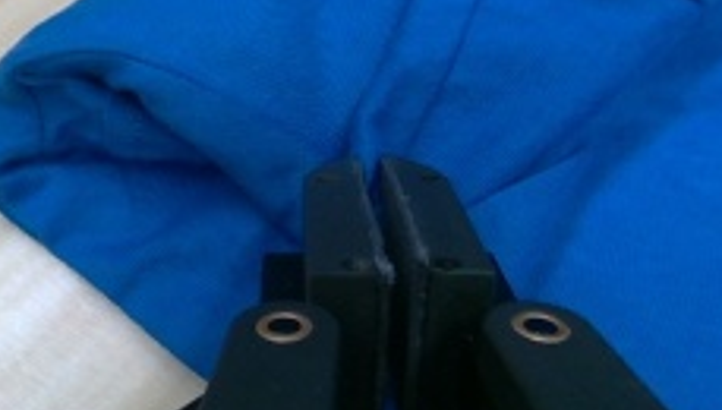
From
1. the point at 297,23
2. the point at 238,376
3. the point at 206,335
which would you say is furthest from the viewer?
the point at 297,23

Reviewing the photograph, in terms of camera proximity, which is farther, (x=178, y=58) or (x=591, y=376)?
(x=178, y=58)

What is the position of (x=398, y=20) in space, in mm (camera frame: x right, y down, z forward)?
(7, -34, 125)

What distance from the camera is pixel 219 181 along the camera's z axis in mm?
108

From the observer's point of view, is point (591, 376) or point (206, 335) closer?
point (591, 376)

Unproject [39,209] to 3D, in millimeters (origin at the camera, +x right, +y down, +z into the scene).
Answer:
(-51, 1, 105)

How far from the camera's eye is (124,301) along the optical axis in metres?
0.104

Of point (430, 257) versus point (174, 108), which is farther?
point (174, 108)

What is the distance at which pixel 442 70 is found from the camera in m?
0.121

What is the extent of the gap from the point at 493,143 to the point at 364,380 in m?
0.050

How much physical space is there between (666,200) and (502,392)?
51mm

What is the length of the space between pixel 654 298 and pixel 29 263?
100 millimetres

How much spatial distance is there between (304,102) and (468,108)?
0.092ft

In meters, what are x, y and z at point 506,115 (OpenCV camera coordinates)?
(0.024, -0.015, 0.115)

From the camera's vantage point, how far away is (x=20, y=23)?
0.456ft

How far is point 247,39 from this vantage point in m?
0.109

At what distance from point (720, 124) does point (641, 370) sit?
4.3 cm

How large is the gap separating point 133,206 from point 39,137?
2.1 cm

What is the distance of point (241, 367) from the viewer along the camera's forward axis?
6.5 centimetres

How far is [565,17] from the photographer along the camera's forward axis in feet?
0.410

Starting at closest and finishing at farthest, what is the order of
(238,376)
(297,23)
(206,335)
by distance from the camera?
(238,376)
(206,335)
(297,23)

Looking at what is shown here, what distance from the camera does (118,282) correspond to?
3.92 inches

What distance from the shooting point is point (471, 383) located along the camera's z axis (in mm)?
79
